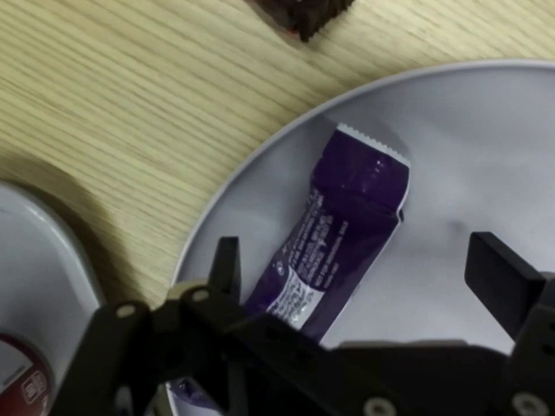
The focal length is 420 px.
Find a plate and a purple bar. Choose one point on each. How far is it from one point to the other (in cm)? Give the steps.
Plate: at (508, 156), depth ≈ 16.5 cm
Purple bar: at (331, 243), depth ≈ 15.3 cm
Difference in the image plane ≈ 7.8 cm
Depth difference = 16.5 − 15.3 = 1.2 cm
Total distance = √(difference in the image plane² + depth difference²) = √(7.8² + 1.2²) = 7.9 cm
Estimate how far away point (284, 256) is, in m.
0.17
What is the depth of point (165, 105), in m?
0.18
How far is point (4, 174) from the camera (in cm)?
20.3
